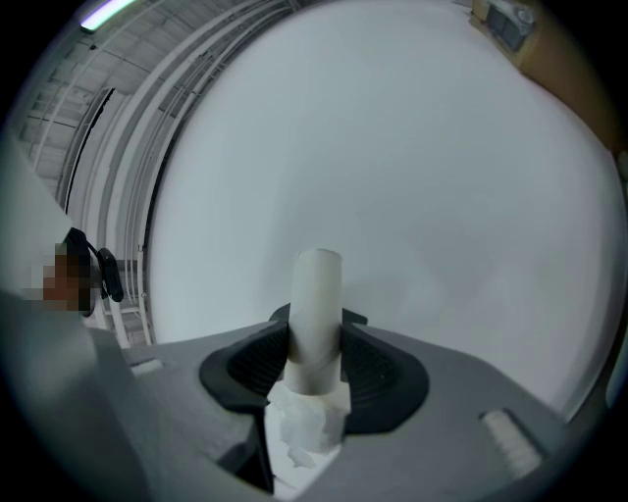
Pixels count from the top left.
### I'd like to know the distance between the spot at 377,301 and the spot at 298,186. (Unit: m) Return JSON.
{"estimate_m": 0.236}

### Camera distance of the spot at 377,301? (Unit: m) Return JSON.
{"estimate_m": 0.200}

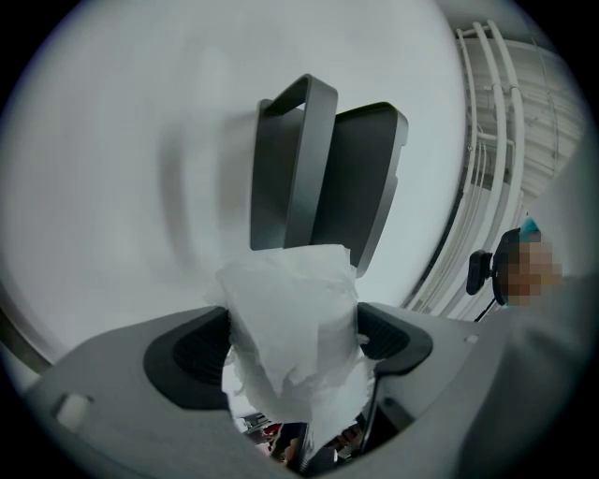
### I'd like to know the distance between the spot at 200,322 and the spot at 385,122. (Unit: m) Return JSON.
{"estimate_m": 0.200}

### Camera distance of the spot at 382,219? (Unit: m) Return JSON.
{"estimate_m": 0.117}

